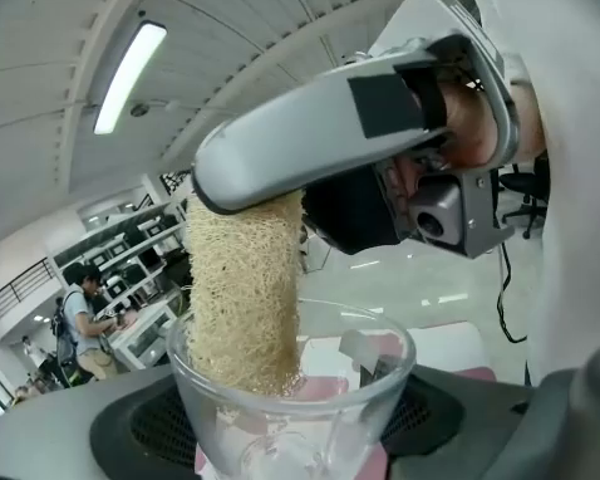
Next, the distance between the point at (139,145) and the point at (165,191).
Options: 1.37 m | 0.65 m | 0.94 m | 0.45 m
0.94 m

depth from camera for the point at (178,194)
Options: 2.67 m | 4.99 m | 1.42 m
4.99 m

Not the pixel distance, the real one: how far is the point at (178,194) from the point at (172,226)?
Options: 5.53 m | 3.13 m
3.13 m

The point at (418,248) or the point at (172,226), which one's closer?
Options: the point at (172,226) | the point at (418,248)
the point at (418,248)

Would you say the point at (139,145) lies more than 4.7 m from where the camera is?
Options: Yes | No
No

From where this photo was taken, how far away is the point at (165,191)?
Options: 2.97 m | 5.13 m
2.97 m

